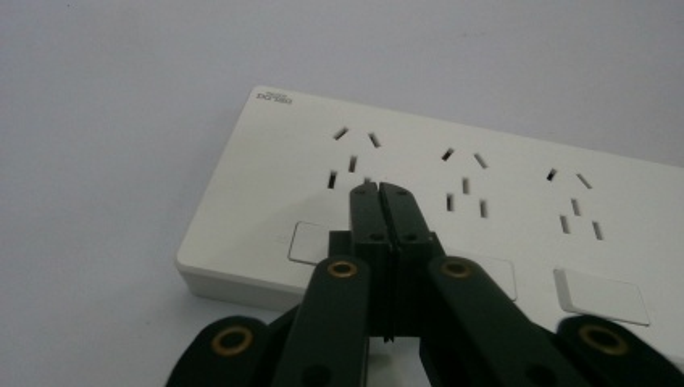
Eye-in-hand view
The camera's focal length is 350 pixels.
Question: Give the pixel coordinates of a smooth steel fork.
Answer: This image doesn't seem to have a smooth steel fork in it.

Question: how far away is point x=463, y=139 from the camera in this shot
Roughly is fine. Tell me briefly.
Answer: 0.15 metres from the camera.

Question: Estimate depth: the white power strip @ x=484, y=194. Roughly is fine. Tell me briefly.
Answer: That's 0.13 metres.

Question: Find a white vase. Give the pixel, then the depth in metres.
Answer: I can't tell, because I don't see any white vase.

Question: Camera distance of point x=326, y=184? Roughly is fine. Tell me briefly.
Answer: It's 0.13 metres away.

